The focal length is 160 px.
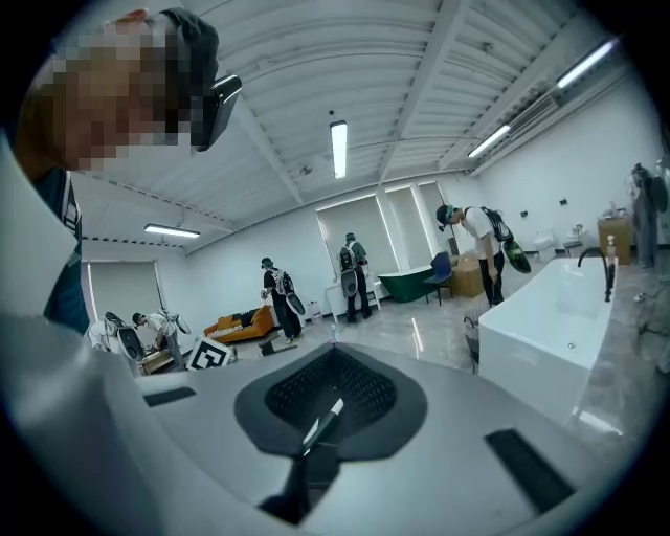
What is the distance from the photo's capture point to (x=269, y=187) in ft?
8.599

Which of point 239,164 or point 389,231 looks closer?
point 239,164

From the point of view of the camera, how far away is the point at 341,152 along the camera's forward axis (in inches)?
71.46

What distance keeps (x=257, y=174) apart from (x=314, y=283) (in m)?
2.435

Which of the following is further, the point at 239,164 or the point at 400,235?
the point at 400,235

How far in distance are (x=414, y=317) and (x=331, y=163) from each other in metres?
2.908

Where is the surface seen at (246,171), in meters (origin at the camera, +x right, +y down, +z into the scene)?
(-1.318, -1.398, 1.960)

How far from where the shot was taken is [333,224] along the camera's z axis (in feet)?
12.013

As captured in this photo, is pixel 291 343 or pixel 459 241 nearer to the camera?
pixel 291 343

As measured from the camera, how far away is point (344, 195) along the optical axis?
3.618 metres

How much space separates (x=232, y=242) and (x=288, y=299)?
2.358 m

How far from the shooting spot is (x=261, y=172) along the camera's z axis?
6.943 ft

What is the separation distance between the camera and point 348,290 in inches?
106.80

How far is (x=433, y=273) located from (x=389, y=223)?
1523 millimetres

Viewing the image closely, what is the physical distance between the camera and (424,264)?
3636 millimetres

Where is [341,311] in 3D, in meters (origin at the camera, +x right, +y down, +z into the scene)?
(0.117, 0.906, 3.078)

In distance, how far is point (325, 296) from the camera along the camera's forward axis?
3544 millimetres

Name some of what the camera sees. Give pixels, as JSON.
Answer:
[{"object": "bathtub", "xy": [555, 325]}]
